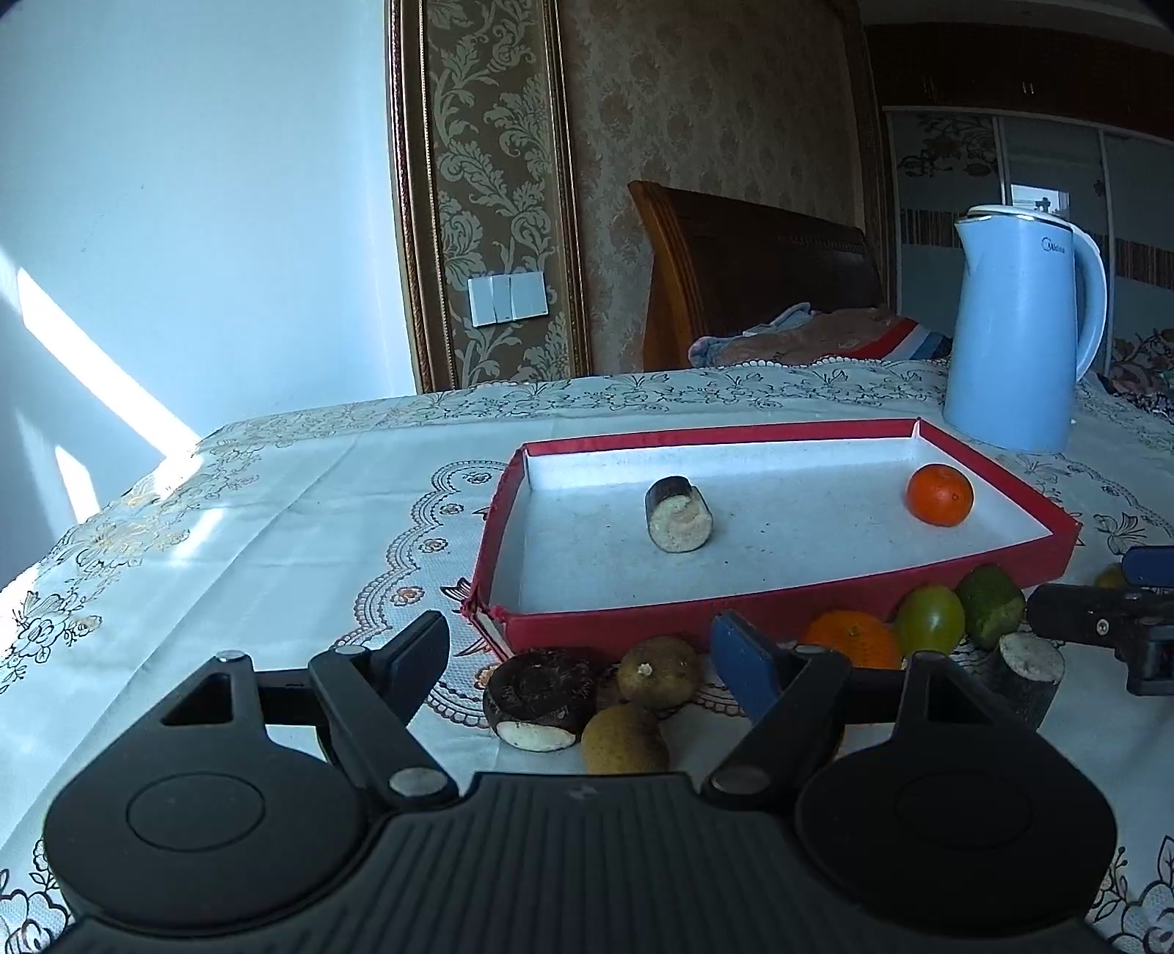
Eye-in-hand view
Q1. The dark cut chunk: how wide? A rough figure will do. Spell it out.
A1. Three centimetres

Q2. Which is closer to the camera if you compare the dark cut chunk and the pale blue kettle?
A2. The dark cut chunk

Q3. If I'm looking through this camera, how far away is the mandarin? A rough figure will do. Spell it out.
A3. Twenty-eight centimetres

